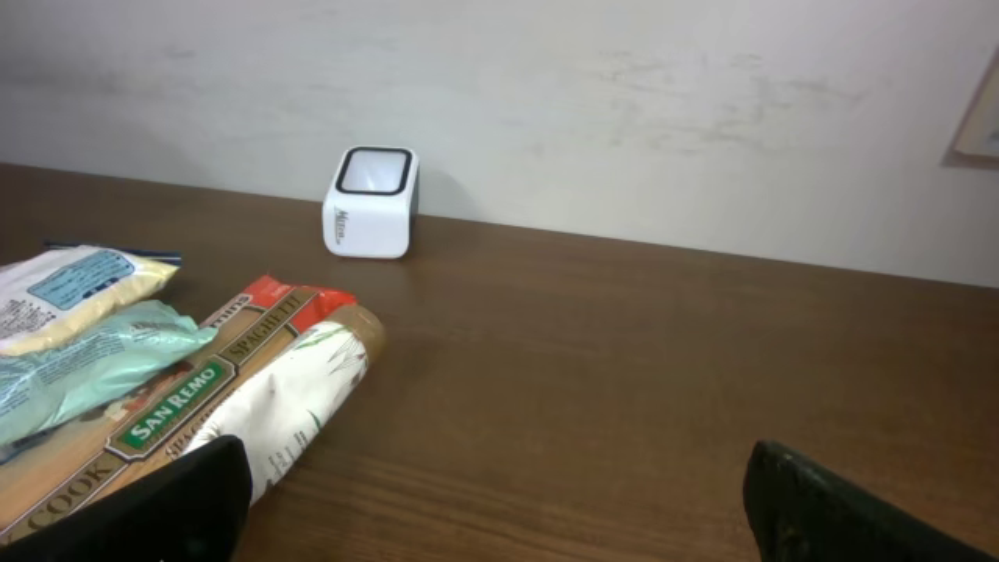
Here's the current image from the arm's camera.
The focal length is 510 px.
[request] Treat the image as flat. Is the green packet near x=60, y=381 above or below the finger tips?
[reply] In the image, the green packet near x=60, y=381 is above the finger tips.
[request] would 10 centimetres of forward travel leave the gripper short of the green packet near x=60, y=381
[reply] Yes
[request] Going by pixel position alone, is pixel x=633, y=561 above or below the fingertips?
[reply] In the camera image, pixel x=633, y=561 is below the fingertips.
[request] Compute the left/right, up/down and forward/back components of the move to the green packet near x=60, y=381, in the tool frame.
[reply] The gripper should go 23.9 centimetres to the left, 9.4 centimetres down and 15.3 centimetres forward.
